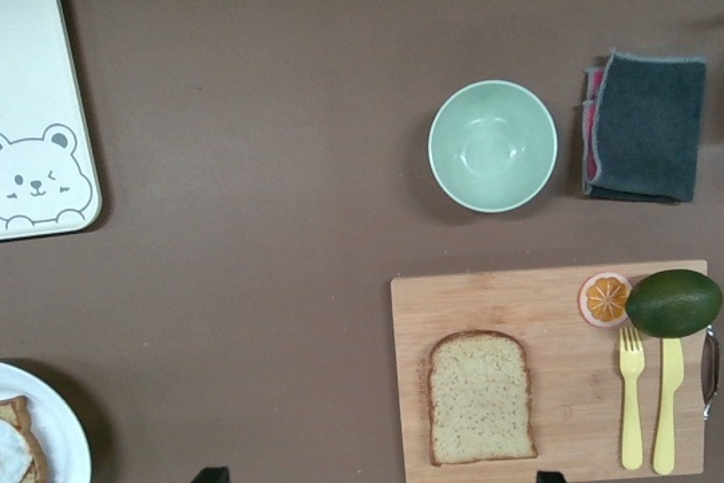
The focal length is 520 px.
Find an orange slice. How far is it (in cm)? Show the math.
Location: (604, 292)
Edges: (600, 325), (608, 272)
Apparent span = sqrt((608 - 600)^2 + (325 - 272)^2) = 54 px
Real span ≈ 5.6 cm
Depth = focal length * real span / apparent span = 520 * 5.6 / 54 = 53.9 cm
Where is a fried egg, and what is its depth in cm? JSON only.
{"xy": [15, 467], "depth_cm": 56.0}
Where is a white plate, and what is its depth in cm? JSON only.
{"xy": [58, 427], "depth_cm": 56.9}
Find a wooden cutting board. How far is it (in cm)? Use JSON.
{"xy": [530, 305], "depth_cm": 54.3}
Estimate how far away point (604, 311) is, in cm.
53.7
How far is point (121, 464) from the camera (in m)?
0.594
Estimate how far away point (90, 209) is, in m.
0.546
